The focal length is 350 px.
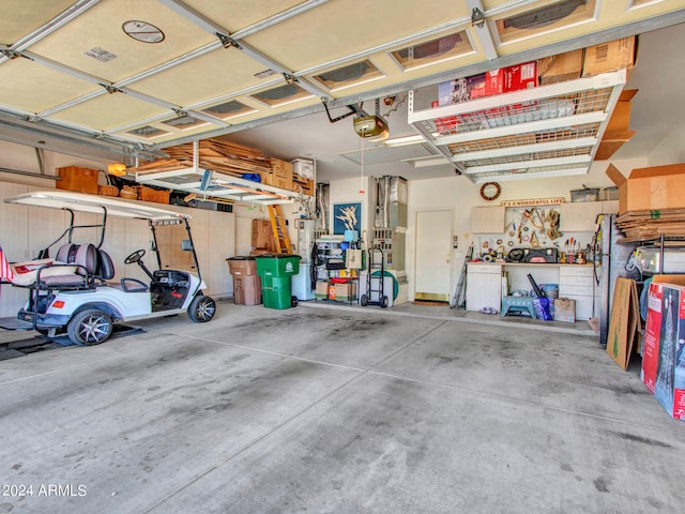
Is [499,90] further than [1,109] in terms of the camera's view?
No

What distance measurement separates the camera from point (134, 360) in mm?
3828

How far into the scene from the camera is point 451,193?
8.06 m

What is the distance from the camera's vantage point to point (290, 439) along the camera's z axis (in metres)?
2.23

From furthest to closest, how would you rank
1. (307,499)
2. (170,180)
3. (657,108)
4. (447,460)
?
(170,180) > (657,108) > (447,460) > (307,499)

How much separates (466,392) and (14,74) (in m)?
4.51

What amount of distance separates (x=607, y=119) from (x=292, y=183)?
177 inches

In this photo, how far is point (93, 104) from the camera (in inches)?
131

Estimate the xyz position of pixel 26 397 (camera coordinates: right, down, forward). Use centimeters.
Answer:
(-259, 115, 283)

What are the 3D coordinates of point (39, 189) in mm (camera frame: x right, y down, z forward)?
(-5052, -1131, 5758)

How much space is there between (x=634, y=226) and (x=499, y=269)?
3009 mm

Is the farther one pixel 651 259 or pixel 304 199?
pixel 304 199

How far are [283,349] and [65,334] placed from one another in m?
2.84

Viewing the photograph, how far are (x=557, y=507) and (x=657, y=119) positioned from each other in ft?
17.7

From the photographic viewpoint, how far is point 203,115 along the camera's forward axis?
3.61 metres

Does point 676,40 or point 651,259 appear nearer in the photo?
point 676,40

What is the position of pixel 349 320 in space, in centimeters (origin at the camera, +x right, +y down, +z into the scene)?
(12, 113, 612)

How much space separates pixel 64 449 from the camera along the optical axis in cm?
211

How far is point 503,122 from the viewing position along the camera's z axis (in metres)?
3.28

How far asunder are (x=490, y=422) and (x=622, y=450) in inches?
29.6

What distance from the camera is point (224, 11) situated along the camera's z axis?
202 cm

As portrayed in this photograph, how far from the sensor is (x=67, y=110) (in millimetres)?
3500

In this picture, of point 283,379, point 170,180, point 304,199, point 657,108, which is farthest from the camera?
point 304,199
